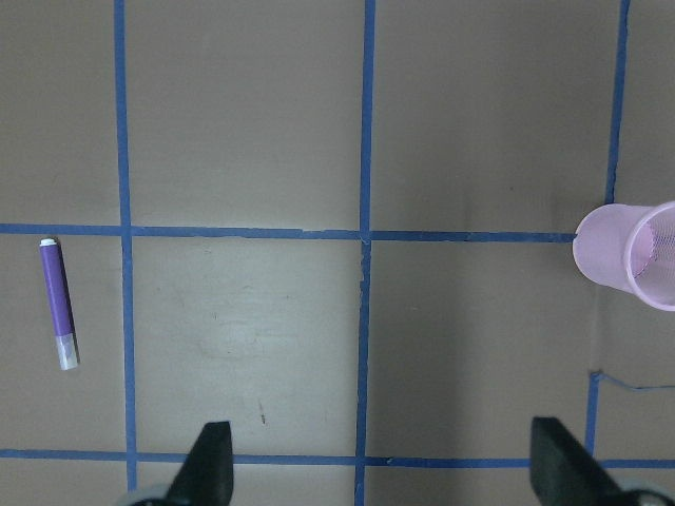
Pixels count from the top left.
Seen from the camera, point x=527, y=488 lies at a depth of 52 cm.
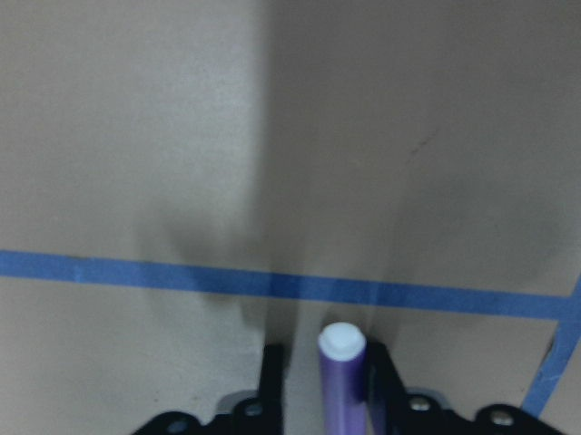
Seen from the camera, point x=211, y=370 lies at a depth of 16 cm.
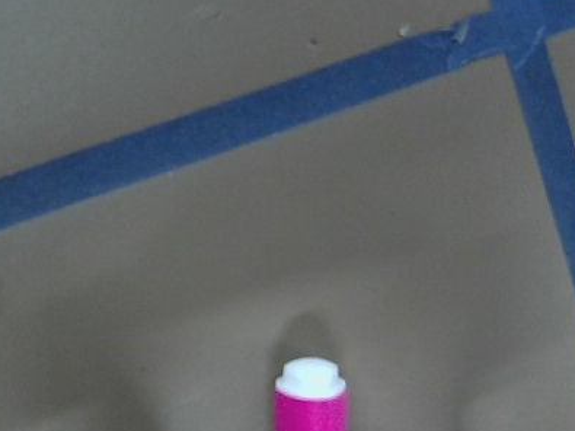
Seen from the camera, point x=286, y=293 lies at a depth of 15 cm.
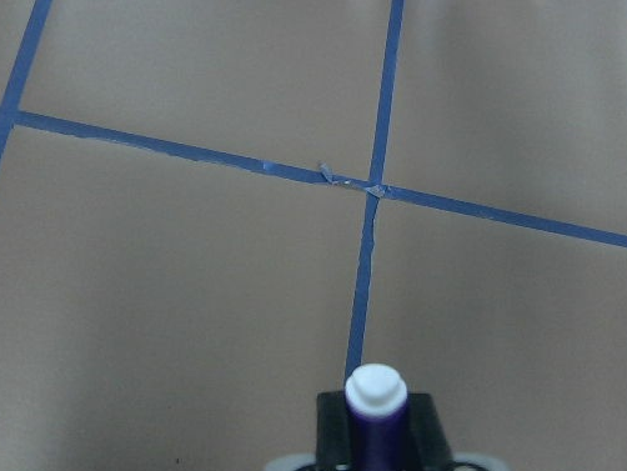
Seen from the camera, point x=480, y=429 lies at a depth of 39 cm.
